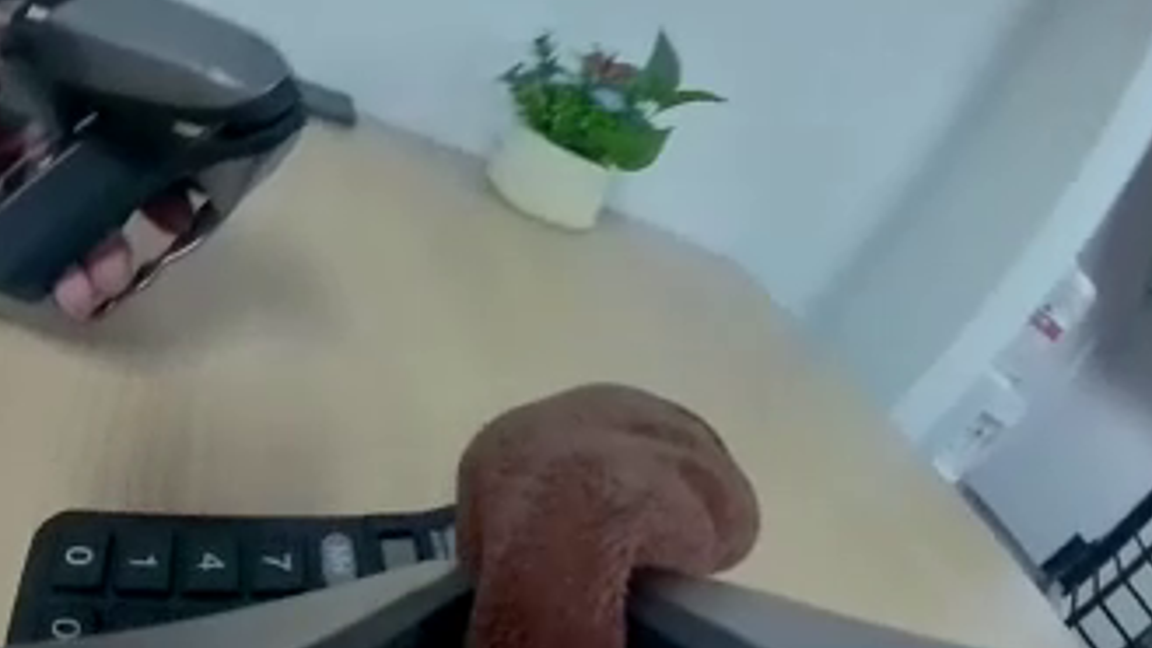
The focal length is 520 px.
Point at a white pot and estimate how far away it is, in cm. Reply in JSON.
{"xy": [540, 180], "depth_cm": 52.5}
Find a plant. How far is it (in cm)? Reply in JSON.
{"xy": [597, 103], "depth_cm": 48.4}
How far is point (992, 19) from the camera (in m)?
0.81
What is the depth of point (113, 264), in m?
0.15
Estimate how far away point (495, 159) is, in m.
0.56
